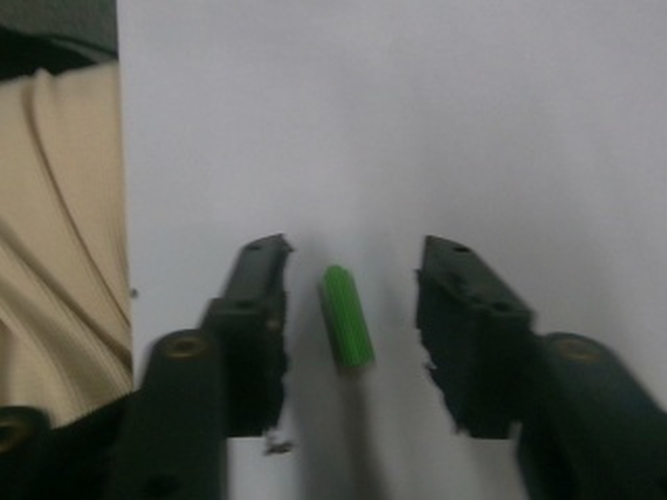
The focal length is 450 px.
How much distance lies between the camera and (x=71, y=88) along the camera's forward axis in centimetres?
22.0

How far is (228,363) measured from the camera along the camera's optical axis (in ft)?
0.243

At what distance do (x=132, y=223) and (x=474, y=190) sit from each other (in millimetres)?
98

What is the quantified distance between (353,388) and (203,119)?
0.091m

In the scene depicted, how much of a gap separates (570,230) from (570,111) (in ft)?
0.121

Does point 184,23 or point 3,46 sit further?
point 3,46

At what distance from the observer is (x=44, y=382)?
0.583 feet

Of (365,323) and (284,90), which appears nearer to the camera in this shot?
(365,323)

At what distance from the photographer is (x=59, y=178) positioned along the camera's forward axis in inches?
7.84

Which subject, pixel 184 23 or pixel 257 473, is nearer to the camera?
pixel 257 473

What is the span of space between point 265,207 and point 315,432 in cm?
6.2

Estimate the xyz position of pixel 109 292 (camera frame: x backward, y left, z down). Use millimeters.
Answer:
(-198, 101, 19)

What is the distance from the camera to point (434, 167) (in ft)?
0.432

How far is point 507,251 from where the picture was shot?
0.407 ft

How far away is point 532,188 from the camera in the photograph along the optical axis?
5.08 inches

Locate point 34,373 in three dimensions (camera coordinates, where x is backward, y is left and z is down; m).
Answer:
(-0.178, 0.123, 0.051)

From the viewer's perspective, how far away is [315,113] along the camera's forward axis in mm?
138

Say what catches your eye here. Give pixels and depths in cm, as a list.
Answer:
- green plug [347, 313]: 11.5 cm
